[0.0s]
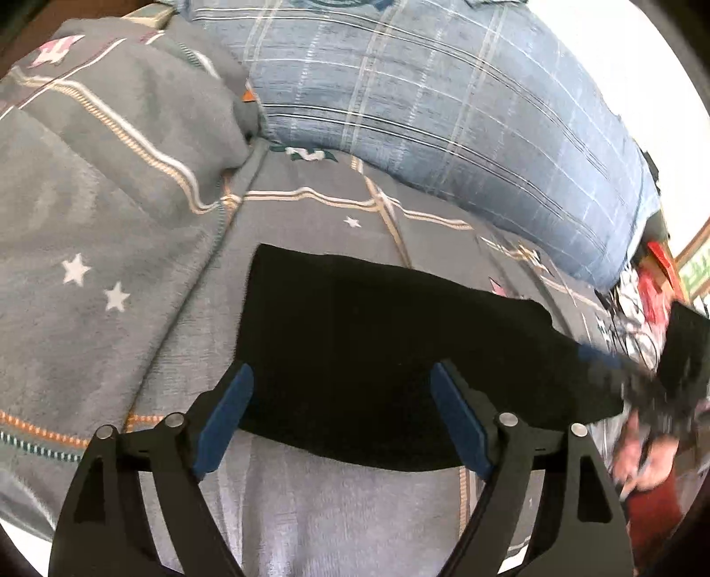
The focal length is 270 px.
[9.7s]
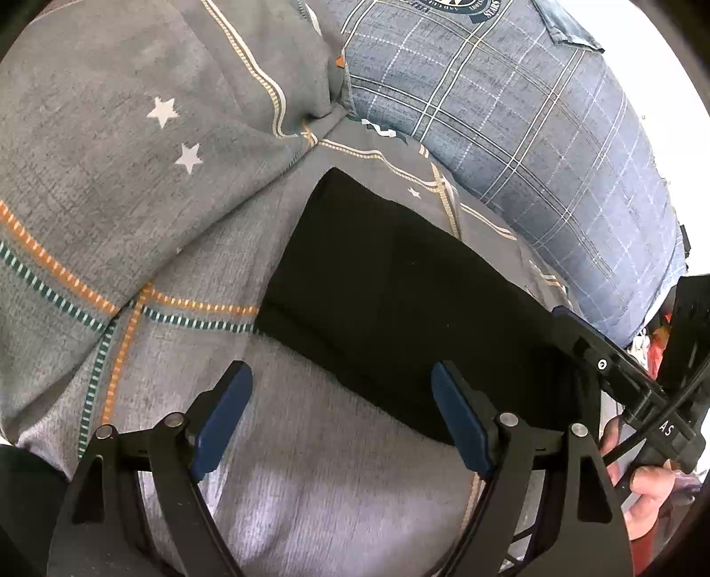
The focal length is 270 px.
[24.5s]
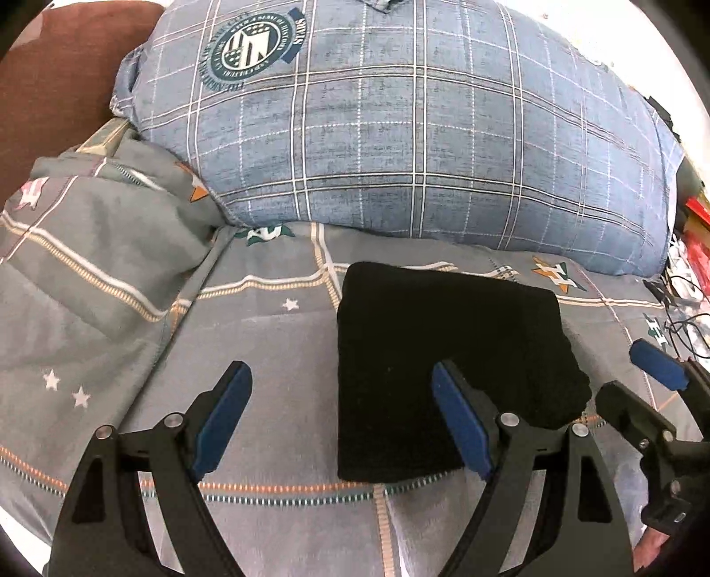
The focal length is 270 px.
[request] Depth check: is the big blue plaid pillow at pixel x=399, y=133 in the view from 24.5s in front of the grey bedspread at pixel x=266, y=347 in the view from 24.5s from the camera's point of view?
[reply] Nope
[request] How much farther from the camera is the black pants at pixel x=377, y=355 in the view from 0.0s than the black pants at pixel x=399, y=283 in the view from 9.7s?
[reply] 0.030 m
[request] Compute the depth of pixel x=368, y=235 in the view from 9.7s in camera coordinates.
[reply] 0.153 m
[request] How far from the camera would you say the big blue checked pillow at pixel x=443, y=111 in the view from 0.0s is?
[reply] 0.317 m
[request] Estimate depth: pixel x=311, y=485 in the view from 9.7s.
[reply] 0.105 m
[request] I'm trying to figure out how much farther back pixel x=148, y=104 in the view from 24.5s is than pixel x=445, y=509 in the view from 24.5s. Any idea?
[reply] 0.148 m
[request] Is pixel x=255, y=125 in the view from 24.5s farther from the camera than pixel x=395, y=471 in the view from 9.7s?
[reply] Yep
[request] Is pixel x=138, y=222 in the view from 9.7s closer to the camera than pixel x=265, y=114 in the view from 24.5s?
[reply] Yep
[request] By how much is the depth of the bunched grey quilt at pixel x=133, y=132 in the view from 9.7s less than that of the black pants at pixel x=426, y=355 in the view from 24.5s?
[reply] 0.090 m
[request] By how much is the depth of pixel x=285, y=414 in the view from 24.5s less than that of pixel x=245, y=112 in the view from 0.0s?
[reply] 0.085 m
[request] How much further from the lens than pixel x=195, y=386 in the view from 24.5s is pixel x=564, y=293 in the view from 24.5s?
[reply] 0.102 m
